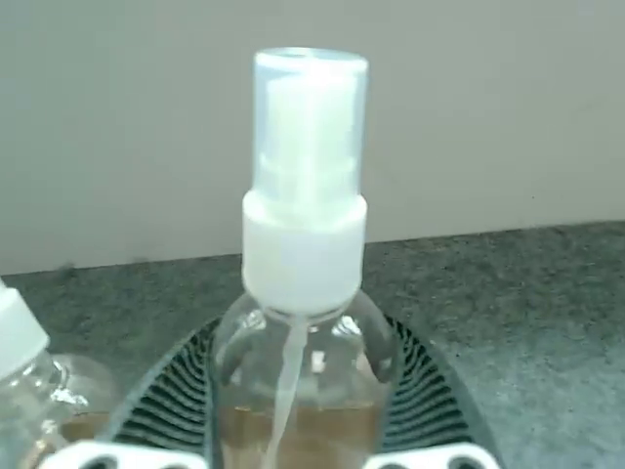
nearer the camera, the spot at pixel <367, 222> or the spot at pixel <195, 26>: the spot at pixel <195, 26>
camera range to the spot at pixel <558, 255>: 27.3 cm
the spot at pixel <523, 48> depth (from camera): 23.6 cm
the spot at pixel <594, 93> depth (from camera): 24.6 cm
